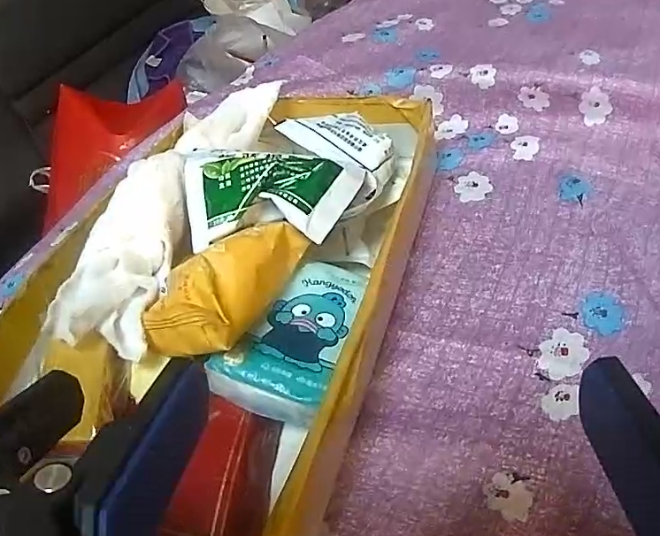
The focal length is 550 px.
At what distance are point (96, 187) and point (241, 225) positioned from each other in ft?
0.741

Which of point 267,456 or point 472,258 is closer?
point 267,456

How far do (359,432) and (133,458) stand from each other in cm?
14.8

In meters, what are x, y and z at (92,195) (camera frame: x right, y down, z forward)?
(-0.185, -0.051, 0.391)

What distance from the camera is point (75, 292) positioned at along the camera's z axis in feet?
0.698

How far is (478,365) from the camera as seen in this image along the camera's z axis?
228mm

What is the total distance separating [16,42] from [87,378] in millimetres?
1092

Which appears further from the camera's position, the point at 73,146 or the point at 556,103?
the point at 73,146

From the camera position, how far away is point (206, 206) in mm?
234

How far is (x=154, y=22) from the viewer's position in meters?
1.174

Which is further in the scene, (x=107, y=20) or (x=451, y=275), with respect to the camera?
(x=107, y=20)

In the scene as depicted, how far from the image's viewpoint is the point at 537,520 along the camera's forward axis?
17.5 centimetres

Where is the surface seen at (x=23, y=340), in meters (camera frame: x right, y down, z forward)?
(-0.170, 0.043, 0.264)

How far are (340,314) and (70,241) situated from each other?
175 mm

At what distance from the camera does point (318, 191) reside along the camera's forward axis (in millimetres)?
231

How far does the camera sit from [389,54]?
1.433 ft

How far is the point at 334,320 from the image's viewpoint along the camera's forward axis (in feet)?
0.730

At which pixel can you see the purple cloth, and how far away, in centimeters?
[575, 43], 39.8 centimeters
